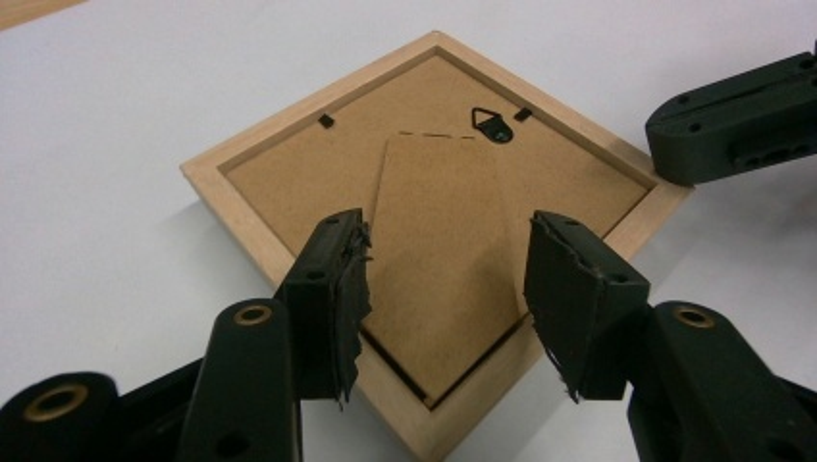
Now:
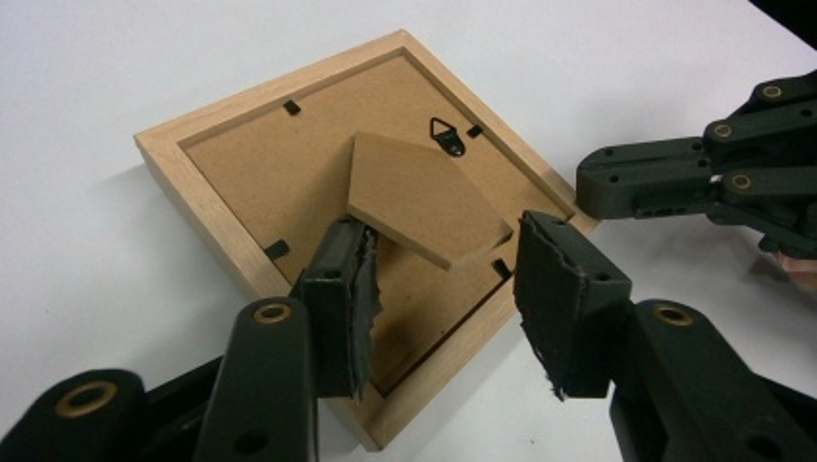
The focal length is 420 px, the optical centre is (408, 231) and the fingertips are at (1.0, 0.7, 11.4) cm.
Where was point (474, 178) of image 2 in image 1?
[526, 162]
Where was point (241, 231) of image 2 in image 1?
[275, 242]
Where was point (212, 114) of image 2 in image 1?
[249, 137]
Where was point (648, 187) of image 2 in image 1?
[746, 129]
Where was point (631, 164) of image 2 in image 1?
[715, 106]
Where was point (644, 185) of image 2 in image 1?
[739, 127]
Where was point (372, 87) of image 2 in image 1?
[407, 89]
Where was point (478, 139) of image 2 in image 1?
[528, 122]
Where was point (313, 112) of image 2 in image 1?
[347, 122]
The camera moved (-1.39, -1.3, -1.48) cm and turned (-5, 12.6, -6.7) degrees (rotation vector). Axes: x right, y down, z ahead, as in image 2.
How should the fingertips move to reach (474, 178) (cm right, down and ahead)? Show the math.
Same point in image 1: (526, 162)
Lens distortion: small
Corrected for the turn = (526, 162) rotated by (5, -12.6, 6.7) degrees = (441, 136)
Parallax in y = 136 - 178 = -42 px
Pixels from centre = 136 - 231 = -95 px
Depth = (focal length · move down - pixels from centre · move ahead) / parallax = (420 · (-1.3) - (-95) · (-1.48)) / (-42) = (-546 - 140.6) / (-42) = -686.6 / (-42) = 16.3 cm
Right of the camera = (x - centre x) · depth / focal length = (474 - 408) · 16.3 / 420 = 2.6 cm
Down from the camera = (y - centre y) · depth / focal length = (178 - 231) · 16.3 / 420 = -2.1 cm
Offset = (right, down, depth) - fingertips = (2.6, -2.1, 16.3) - (1.0, 0.7, 11.4) = (1.6, -2.8, 4.9) cm
Between the fingers? no
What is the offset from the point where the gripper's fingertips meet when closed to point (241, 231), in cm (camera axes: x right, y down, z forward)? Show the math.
Same point in image 1: (275, 242)
Lens distortion: small
Corrected for the turn = (275, 242) rotated by (5, -12.6, 6.7) degrees = (165, 181)
Parallax in x = 165 - 241 = -76 px
Pixels from centre = 165 - 408 = -243 px
Depth = (focal length · move right - pixels from centre · move ahead) / parallax = (420 · (-1.39) - (-243) · (-1.48)) / (-76) = (-583.8 - 359.64) / (-76) = -943.44 / (-76) = 12.4 cm
Right of the camera = (x - centre x) · depth / focal length = (241 - 408) · 12.4 / 420 = -4.9 cm
Down from the camera = (y - centre y) · depth / focal length = (231 - 231) · 12.4 / 420 = 0.0 cm
Offset = (right, down, depth) - fingertips = (-4.9, 0.0, 12.4) - (1.0, 0.7, 11.4) = (-5.9, -0.7, 1.0) cm
Between the fingers? no
